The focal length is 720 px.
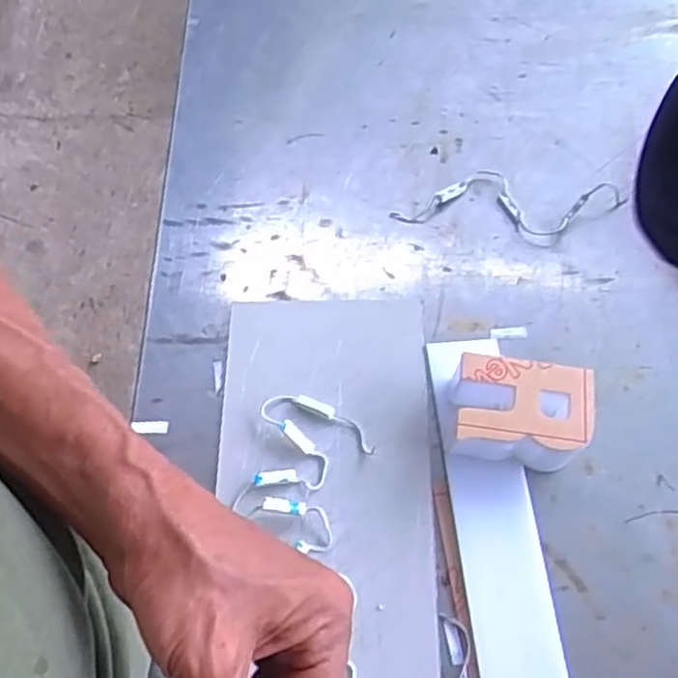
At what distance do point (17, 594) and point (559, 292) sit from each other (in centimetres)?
40.1

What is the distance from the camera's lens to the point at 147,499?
0.275 m

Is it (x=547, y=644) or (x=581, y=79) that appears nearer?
(x=547, y=644)

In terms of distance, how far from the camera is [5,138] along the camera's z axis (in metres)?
1.626

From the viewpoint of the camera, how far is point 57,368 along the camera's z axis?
11.51 inches

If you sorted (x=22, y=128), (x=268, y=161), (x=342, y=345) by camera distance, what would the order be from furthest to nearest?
(x=22, y=128), (x=268, y=161), (x=342, y=345)

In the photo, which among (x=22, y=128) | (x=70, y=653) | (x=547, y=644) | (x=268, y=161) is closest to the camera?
(x=70, y=653)

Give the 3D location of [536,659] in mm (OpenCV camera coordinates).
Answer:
(114, 185, 414)

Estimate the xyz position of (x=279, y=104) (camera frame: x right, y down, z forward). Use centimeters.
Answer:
(-5.0, -19.8, 60.4)

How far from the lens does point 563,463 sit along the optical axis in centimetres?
46.4

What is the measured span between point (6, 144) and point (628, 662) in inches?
64.45

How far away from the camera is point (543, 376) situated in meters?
0.444

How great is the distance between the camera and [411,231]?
1.798ft

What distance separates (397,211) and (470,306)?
0.097 meters

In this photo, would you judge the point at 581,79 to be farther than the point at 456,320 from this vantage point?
Yes

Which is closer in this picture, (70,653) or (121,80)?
(70,653)

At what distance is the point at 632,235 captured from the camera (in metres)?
0.540

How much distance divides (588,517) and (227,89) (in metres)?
0.443

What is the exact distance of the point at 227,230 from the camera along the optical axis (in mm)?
552

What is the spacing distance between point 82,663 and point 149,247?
4.023 feet

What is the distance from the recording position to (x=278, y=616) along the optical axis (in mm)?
269

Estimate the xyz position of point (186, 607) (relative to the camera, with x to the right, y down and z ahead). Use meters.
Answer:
(-0.054, 0.096, 0.256)

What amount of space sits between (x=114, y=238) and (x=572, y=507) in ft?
4.061
